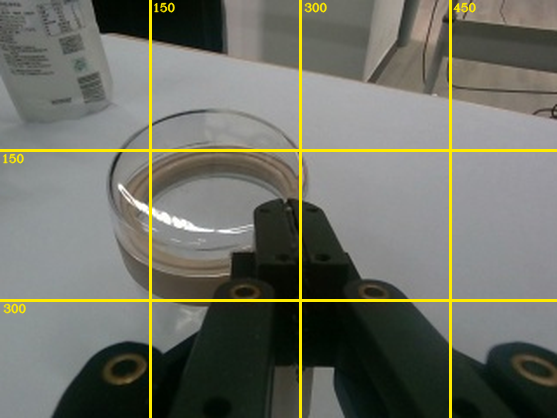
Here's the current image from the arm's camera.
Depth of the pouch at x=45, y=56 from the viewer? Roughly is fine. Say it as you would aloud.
Thirty-four centimetres
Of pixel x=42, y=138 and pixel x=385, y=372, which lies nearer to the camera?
Pixel x=385, y=372
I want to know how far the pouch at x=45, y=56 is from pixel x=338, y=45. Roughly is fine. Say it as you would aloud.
One hundred fifty-seven centimetres
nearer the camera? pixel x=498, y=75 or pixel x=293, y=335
Pixel x=293, y=335
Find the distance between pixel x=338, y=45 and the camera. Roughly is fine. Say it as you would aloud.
One hundred seventy-two centimetres
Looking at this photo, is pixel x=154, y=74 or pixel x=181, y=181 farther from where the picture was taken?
Pixel x=154, y=74
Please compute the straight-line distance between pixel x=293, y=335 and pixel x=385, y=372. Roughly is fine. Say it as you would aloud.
Three centimetres
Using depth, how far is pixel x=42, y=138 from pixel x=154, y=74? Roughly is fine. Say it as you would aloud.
Seventeen centimetres
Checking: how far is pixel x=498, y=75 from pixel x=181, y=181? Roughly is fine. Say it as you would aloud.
Two hundred forty centimetres
